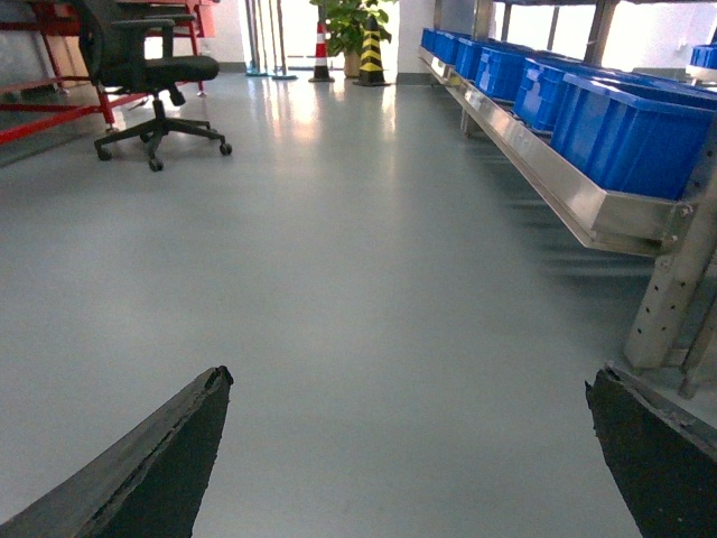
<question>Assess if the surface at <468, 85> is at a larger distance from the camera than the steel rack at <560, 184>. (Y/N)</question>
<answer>Y</answer>
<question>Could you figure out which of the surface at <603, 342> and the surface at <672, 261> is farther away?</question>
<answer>the surface at <603, 342></answer>
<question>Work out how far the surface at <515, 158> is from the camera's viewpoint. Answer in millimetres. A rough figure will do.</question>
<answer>1247 millimetres</answer>
